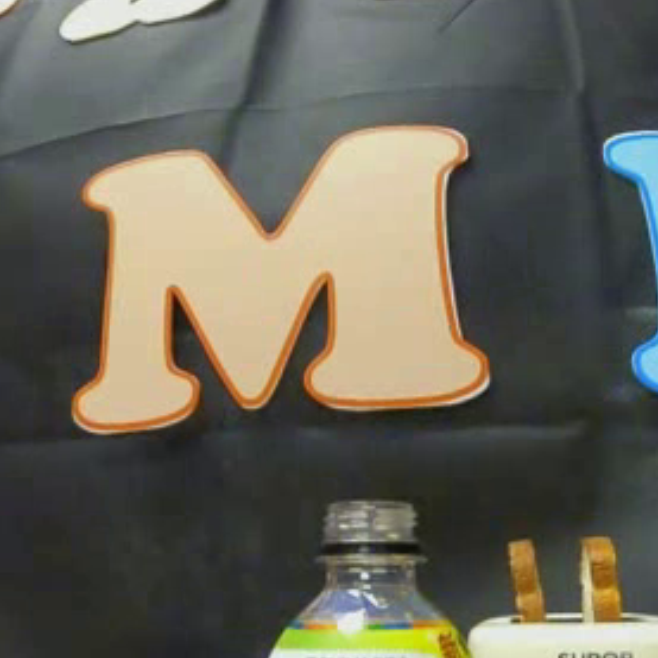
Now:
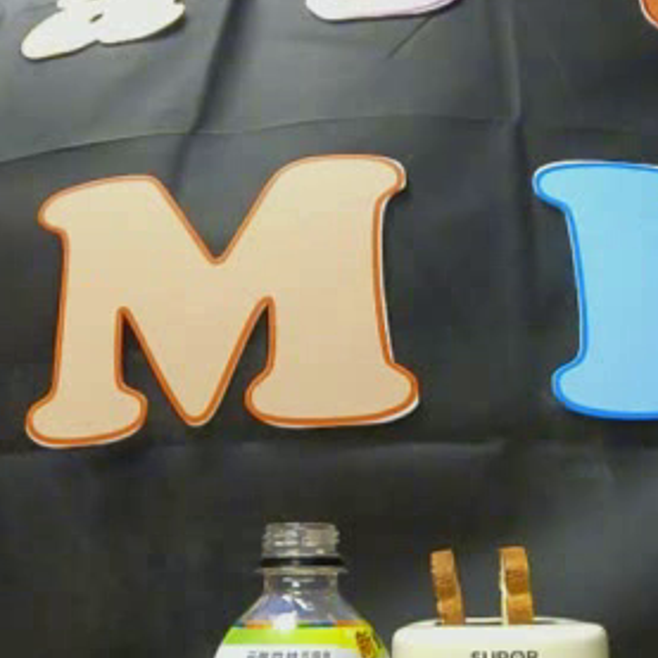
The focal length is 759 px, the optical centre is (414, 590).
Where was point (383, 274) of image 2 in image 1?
[448, 249]
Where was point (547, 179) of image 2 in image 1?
[618, 150]
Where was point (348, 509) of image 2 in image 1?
[419, 495]
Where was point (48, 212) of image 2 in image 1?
[93, 190]
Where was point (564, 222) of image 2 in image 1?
[637, 193]
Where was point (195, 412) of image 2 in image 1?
[252, 394]
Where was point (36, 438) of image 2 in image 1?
[84, 424]
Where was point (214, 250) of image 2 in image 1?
[269, 226]
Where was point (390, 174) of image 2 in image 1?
[452, 145]
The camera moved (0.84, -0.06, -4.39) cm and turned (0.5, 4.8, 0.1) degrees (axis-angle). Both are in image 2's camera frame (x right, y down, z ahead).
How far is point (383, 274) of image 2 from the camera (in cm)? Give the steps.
Same point in image 1: (448, 249)
Lens distortion: too large to triangulate
Depth ≈ 67.2 cm
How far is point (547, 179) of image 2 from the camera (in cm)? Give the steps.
Same point in image 1: (618, 150)
Lens distortion: too large to triangulate
Depth ≈ 66.1 cm
